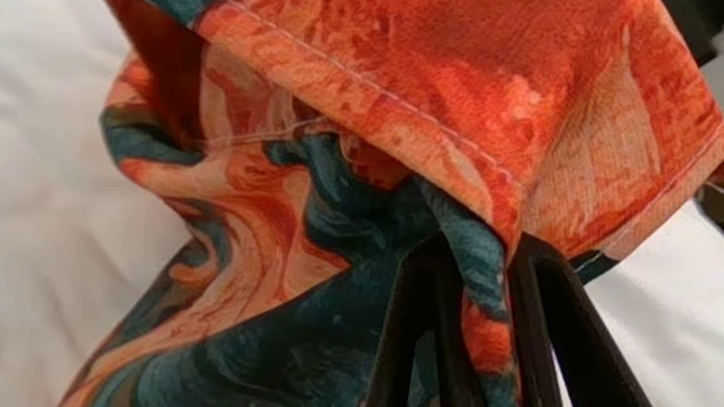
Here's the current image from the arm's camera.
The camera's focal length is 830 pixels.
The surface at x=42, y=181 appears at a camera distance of 419 mm.
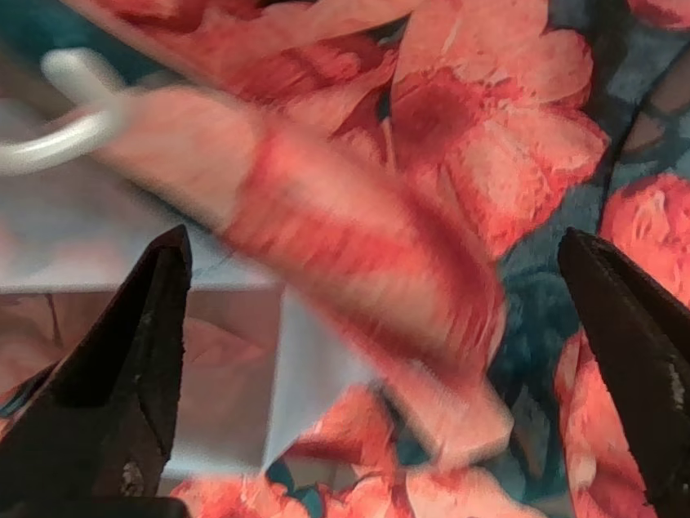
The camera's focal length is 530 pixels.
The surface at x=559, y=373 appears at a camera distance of 178 mm.
